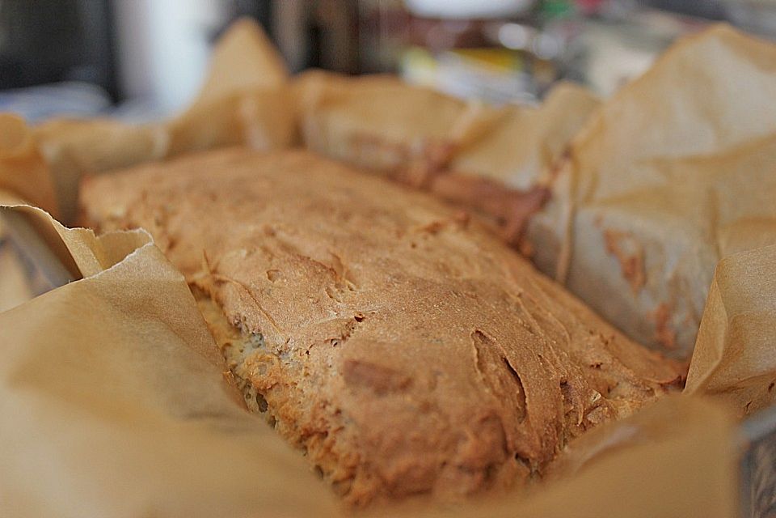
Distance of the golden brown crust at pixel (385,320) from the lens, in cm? 34
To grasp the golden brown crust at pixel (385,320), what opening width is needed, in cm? 9
